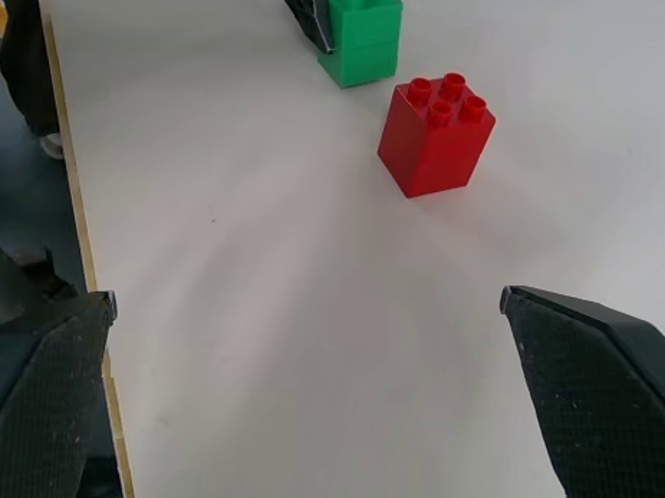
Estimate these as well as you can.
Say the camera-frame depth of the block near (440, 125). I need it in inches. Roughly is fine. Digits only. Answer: 9
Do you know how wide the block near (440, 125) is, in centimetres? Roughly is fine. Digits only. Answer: 5
